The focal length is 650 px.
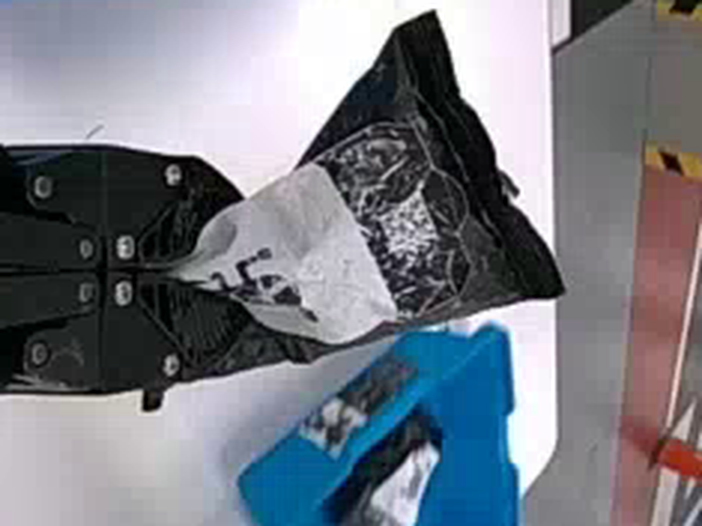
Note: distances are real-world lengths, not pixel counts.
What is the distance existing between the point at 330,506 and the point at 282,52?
341 millimetres

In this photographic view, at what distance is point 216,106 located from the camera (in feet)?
1.14

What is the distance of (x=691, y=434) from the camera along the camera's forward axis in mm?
5237

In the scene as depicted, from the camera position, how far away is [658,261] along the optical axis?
3158 mm

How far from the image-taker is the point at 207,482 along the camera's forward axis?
0.43m

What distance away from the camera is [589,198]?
2.37 metres

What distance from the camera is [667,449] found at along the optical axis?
4373 mm

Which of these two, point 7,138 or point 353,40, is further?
point 353,40

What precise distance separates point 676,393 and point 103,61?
4.85m

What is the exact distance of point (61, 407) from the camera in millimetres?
348

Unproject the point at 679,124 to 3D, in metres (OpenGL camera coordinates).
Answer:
(1.272, 0.544, -2.346)

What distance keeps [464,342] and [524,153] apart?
18.6cm

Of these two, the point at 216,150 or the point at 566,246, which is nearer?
the point at 216,150

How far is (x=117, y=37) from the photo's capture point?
30.6 cm

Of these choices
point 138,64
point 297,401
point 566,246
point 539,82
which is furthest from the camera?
point 566,246

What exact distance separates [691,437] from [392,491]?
229.13 inches

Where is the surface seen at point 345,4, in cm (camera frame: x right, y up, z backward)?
(-0.2, 14.7, -37.4)

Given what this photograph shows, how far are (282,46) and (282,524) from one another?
273 mm

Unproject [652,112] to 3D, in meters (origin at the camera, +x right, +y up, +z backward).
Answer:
(1.189, 0.600, -2.405)

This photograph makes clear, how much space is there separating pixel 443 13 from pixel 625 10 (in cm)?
196.6

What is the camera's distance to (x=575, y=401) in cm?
305.0

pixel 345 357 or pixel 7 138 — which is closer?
pixel 7 138

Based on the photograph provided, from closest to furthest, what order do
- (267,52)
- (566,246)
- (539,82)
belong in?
(267,52) < (539,82) < (566,246)
